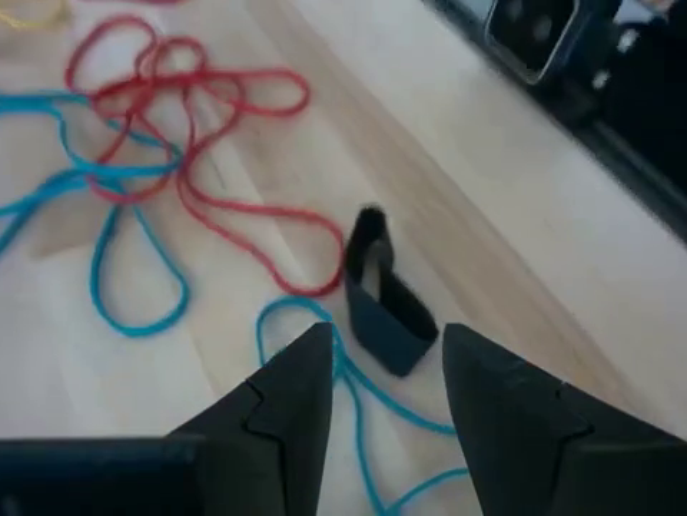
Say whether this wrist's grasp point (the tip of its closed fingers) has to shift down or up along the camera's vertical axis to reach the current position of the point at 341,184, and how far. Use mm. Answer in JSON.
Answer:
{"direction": "up", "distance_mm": 51}

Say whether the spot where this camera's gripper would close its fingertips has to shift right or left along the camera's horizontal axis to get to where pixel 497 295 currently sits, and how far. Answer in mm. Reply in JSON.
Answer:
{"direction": "right", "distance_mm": 46}

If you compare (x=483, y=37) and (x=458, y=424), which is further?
(x=483, y=37)

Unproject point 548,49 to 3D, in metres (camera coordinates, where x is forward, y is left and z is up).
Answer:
(0.203, -0.091, 0.092)

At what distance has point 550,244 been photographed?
0.602 ft

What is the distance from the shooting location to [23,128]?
0.210 m

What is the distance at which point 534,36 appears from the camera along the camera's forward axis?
0.207 meters

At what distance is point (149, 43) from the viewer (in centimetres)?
24.3

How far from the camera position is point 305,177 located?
7.83 inches

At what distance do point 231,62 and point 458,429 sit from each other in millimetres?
212

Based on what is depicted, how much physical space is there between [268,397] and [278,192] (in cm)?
13.5

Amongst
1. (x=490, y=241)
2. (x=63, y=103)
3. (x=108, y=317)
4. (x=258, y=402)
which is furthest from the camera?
(x=63, y=103)

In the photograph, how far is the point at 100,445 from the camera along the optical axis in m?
0.035

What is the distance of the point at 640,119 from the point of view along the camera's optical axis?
21.7 cm

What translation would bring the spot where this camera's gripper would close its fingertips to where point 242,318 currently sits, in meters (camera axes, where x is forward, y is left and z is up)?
(0.055, 0.047, -0.001)

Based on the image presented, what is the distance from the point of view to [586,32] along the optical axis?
7.58 inches

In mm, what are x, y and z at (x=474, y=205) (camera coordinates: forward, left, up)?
(193, -55, 22)

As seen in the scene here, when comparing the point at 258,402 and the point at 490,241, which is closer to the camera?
the point at 258,402

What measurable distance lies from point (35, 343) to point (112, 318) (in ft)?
0.085

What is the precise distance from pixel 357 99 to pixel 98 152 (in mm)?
120

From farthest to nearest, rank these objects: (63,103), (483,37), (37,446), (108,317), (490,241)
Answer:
(483,37) → (63,103) → (490,241) → (108,317) → (37,446)

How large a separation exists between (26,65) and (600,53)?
0.271m

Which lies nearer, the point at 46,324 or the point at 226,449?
the point at 226,449

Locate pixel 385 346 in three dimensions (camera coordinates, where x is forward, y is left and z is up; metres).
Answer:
(0.151, -0.014, -0.029)

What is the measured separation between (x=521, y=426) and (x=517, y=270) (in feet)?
0.388

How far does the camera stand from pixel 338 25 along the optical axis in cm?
25.6

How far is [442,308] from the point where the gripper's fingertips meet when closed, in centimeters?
6.4
